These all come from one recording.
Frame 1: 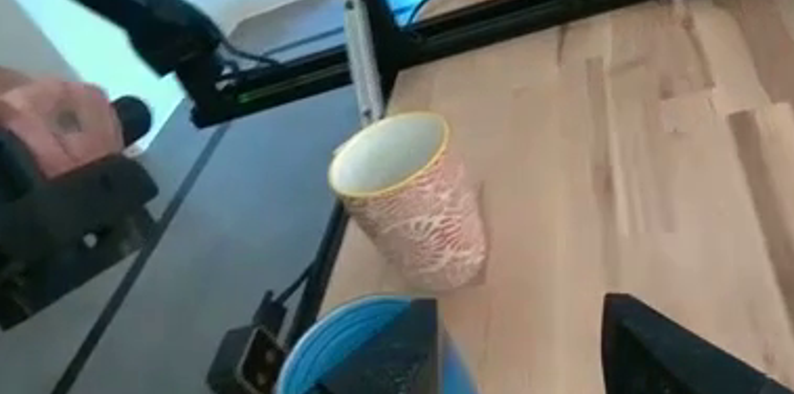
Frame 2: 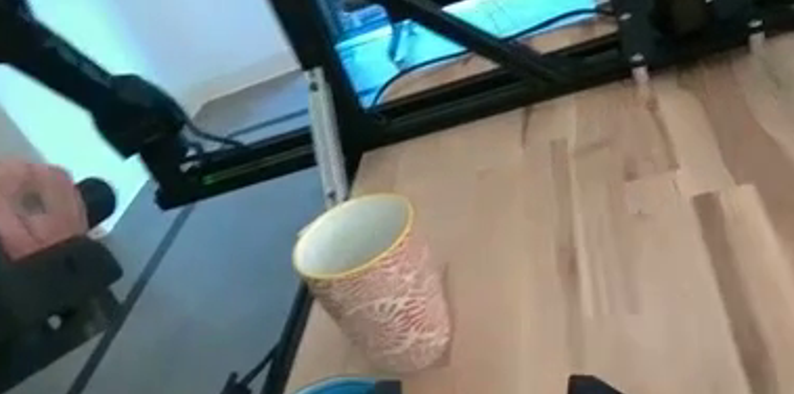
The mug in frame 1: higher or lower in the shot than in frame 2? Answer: Higher
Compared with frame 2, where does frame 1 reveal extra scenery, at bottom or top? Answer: Bottom
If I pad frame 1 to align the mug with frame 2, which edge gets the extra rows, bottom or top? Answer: Top
